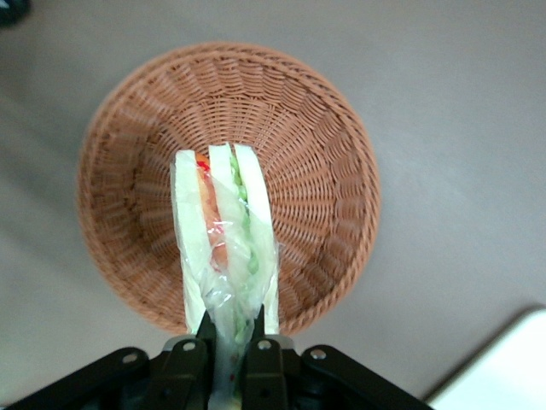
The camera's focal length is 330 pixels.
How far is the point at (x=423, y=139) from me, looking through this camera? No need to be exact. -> approximately 353 mm
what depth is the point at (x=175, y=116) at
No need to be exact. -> approximately 343 mm
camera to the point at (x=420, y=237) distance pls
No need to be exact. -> approximately 372 mm
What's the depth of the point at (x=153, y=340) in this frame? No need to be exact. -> approximately 405 mm
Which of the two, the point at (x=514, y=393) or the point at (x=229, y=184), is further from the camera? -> the point at (x=514, y=393)
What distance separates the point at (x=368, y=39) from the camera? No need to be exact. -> approximately 336 mm
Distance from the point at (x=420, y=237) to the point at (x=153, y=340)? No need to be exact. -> approximately 341 mm
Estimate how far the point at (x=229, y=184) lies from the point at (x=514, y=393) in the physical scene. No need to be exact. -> approximately 450 mm
